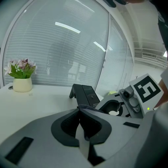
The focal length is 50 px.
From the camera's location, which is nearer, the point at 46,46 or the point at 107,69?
the point at 46,46

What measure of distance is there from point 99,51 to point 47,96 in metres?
0.706

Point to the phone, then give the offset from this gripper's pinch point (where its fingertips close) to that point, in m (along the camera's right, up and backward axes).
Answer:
(85,93), offset (0.010, 0.010, -0.117)

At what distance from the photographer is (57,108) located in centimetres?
18.6

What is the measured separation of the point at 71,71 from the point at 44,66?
247 mm

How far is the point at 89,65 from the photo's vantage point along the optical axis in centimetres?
54.9

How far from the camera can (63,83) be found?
45.3 cm

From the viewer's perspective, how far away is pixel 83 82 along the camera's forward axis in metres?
0.585

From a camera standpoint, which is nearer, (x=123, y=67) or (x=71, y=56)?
(x=71, y=56)

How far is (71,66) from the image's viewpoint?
44.2 cm

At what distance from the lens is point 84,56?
1.572 ft

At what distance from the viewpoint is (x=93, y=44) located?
0.481 m

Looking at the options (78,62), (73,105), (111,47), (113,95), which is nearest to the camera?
(113,95)

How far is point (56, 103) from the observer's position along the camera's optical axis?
0.211 metres

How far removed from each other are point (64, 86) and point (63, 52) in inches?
12.29

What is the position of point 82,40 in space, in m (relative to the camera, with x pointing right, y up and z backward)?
(-0.009, 0.432, -0.406)

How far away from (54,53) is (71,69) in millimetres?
203

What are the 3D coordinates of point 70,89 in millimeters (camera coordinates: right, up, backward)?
(-120, -48, -425)
